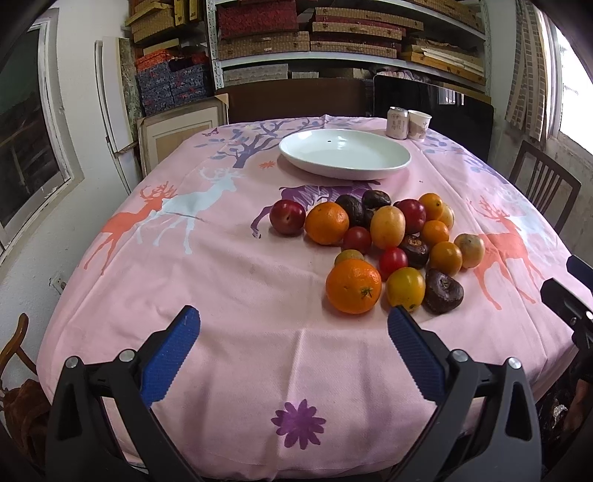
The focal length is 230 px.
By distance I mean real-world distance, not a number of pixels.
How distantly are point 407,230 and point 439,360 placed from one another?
183mm

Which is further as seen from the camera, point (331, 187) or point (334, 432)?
point (331, 187)

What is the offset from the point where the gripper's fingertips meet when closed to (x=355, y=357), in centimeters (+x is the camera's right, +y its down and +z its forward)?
(4.3, 4.3, 0.9)

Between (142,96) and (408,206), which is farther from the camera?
(142,96)

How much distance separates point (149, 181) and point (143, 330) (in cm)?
36.6

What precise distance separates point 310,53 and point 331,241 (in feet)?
4.301

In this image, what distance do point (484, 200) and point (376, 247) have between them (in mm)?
286

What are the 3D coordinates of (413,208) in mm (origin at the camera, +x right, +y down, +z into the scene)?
(127, -38, 217)

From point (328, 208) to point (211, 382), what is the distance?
0.192m

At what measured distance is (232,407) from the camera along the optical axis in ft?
0.386

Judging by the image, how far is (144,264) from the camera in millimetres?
226

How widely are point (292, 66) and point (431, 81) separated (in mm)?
949

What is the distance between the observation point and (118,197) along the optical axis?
1.105 metres

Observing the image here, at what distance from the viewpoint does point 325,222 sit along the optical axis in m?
0.227

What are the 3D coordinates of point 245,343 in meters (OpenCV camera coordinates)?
(-0.036, 0.075, 0.159)

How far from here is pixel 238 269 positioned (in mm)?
223

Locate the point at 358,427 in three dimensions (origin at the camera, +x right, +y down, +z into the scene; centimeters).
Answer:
(4.0, 11.2, 10.2)

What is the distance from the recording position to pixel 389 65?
98.5 cm

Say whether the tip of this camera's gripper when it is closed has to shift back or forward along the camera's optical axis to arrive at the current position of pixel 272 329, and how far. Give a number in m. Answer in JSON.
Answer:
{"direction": "forward", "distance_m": 0.042}

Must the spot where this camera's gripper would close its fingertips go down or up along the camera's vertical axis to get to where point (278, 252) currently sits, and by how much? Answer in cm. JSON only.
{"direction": "up", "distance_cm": 2.6}

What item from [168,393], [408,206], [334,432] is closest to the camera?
[334,432]

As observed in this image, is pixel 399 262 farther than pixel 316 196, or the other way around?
pixel 316 196

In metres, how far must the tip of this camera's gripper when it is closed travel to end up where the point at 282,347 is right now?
0.044

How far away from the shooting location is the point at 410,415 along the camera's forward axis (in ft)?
0.331

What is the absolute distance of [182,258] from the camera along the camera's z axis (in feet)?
0.767

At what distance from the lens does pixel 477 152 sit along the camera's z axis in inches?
43.99

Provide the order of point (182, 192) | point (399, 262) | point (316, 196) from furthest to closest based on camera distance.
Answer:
point (182, 192)
point (316, 196)
point (399, 262)
